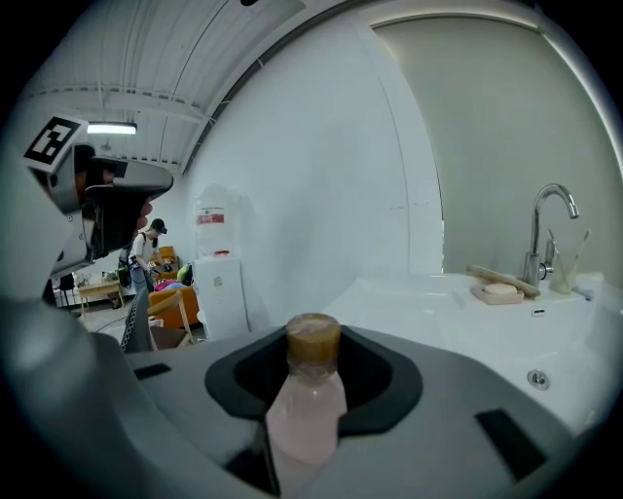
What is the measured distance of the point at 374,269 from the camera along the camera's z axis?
464 mm

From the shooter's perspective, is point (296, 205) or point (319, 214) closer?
point (319, 214)

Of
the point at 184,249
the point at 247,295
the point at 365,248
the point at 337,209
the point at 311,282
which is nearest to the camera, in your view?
the point at 365,248

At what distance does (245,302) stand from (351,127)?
119.8cm

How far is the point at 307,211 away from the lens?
0.613 m

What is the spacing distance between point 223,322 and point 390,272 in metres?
1.097

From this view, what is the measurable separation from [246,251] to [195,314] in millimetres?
1143

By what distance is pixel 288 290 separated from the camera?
70.7 cm

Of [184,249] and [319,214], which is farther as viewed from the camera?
[184,249]

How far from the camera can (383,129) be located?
0.403 m

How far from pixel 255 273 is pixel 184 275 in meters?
2.105

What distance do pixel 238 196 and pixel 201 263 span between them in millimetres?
526

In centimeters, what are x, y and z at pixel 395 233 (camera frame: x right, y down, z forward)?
(25.6, -4.9, 41.9)

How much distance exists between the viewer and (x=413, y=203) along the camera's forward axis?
381mm

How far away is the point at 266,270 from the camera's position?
0.804m

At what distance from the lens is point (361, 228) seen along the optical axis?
0.482 metres

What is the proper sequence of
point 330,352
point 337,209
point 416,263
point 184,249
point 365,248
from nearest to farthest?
point 330,352 < point 416,263 < point 365,248 < point 337,209 < point 184,249

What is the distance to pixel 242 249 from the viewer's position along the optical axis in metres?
0.951

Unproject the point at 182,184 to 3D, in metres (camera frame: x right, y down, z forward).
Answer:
(-2.956, -1.464, 2.530)

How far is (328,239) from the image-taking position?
0.560m

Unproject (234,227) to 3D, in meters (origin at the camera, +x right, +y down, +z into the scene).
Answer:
(-0.567, -0.156, 0.981)

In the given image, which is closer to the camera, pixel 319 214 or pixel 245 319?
pixel 319 214

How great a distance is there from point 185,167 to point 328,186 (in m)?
3.684
